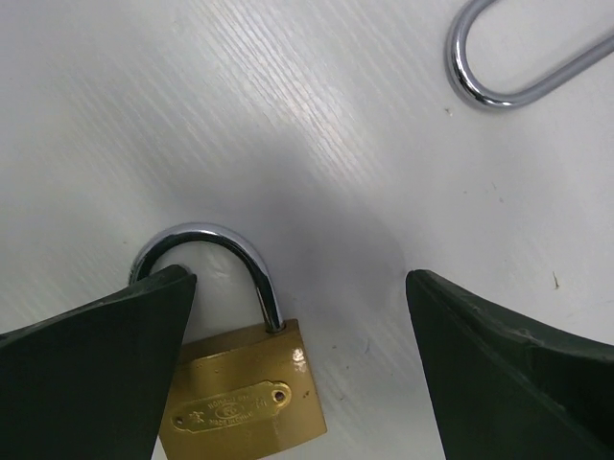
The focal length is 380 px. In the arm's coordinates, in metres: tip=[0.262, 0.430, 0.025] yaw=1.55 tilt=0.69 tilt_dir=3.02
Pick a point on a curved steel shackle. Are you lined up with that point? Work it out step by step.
Curved steel shackle: pixel (182, 234)
Going straight down, the gripper lands at: (297, 270)
Offset right in the picture: about -0.044 m
Offset up in the picture: about 0.016 m
Picture right, in the arm's axes = (cos(yaw), sin(yaw)) = (cos(1.55), sin(1.55)) = (0.021, 1.000)
Picture up, in the arm's axes = (-sin(yaw), cos(yaw)) = (-1.000, 0.021)
Move = offset right * picture right + offset up * picture up = -0.044 * (0.021, 1.000) + 0.016 * (-1.000, 0.021) = (-0.017, -0.044) m
Goal = tip + move = (0.262, 0.430) + (-0.017, -0.044) = (0.245, 0.386) m
Length of the move = sqrt((-0.017)^2 + (-0.044)^2) = 0.047 m
Lined up (within 0.02 m)? 0.047 >= 0.02, so no
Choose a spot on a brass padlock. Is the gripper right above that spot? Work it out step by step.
Brass padlock: pixel (244, 402)
Going straight down, the gripper lands at: (297, 270)
Offset right in the picture: about -0.021 m
Offset up in the picture: about -0.049 m
Picture right, in the arm's axes = (cos(yaw), sin(yaw)) = (cos(1.55), sin(1.55)) = (0.021, 1.000)
Picture up, in the arm's axes = (-sin(yaw), cos(yaw)) = (-1.000, 0.021)
Move = offset right * picture right + offset up * picture up = -0.021 * (0.021, 1.000) + (-0.049) * (-1.000, 0.021) = (0.049, -0.022) m
Goal = tip + move = (0.262, 0.430) + (0.049, -0.022) = (0.311, 0.408) m
Length of the move = sqrt(0.049^2 + (-0.022)^2) = 0.054 m
Lined up (within 0.02 m)? 0.054 >= 0.02, so no
